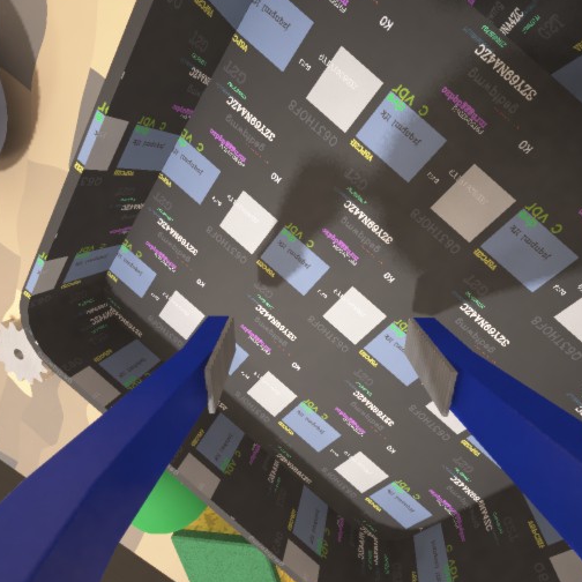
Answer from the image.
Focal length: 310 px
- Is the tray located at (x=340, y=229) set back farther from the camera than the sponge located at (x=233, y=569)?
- No
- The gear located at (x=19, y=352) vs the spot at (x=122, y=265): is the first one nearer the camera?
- No
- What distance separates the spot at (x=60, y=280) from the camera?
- 15.0 cm, roughly.
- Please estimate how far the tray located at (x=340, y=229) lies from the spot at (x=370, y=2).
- Just about 8.2 cm.
